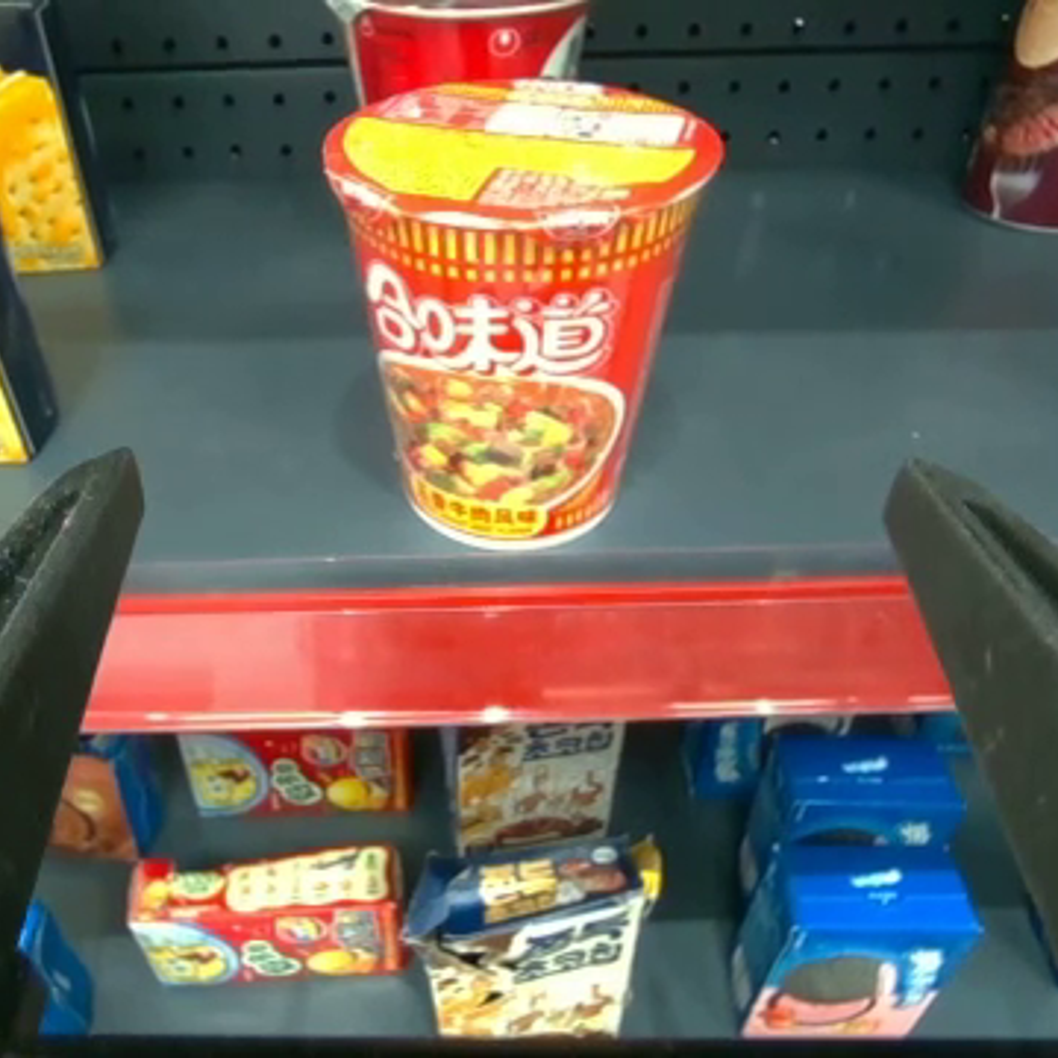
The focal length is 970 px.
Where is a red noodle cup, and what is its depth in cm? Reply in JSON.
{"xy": [518, 186], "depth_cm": 19.9}
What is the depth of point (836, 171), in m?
0.455
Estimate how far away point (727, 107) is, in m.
0.451
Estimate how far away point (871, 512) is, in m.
0.264
